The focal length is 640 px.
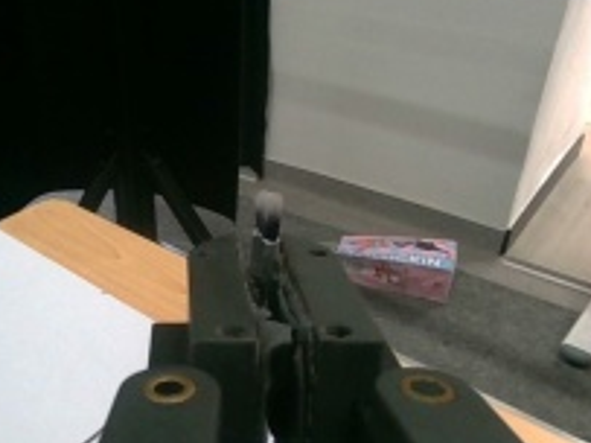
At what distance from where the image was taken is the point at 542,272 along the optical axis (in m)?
1.655

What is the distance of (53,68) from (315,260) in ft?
4.617

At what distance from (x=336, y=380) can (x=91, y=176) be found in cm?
156.5

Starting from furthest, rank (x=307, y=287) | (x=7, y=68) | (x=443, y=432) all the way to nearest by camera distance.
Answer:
(x=7, y=68)
(x=307, y=287)
(x=443, y=432)

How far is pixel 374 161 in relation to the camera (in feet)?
5.959

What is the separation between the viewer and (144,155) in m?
1.536

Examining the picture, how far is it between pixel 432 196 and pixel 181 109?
718 mm

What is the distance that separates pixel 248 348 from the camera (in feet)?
0.262

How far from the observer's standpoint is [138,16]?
4.546 feet

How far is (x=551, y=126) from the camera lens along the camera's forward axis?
174.3 centimetres

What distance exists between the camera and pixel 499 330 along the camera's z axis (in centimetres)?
146.0

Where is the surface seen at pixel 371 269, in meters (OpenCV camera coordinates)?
(0.173, 0.116, 1.542)

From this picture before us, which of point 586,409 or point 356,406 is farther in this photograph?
point 586,409

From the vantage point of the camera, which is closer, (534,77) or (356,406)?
(356,406)

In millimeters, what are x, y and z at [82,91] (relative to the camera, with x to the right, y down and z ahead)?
(-498, -304, 1445)

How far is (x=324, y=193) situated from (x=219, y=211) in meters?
0.503

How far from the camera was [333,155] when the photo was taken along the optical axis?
188.7 cm

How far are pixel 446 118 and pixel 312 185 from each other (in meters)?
0.460

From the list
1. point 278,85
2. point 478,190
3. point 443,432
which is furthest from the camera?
point 278,85

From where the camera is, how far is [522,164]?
5.251ft

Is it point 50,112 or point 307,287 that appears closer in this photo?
point 307,287

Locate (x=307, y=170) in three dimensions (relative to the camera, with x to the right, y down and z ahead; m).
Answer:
(0.028, -0.152, 1.960)

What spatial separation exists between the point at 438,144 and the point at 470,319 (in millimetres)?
464
